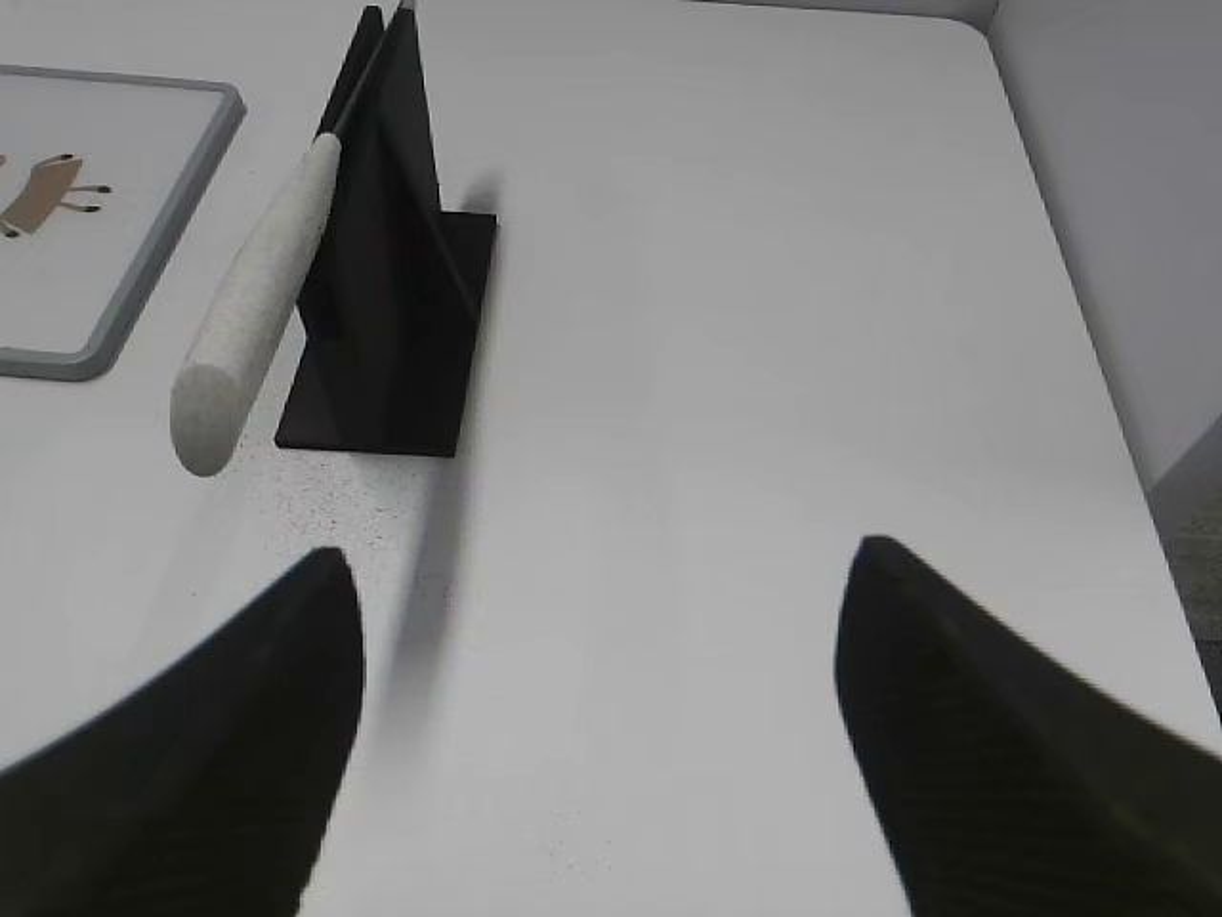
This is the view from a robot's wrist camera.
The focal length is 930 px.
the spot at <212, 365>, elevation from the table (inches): 6.0
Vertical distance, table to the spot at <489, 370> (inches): 0.0
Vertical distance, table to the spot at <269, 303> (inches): 5.8
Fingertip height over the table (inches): 9.3
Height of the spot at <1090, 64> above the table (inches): 2.3
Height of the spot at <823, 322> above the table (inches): 0.0
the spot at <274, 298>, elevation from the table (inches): 5.8
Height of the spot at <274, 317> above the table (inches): 5.7
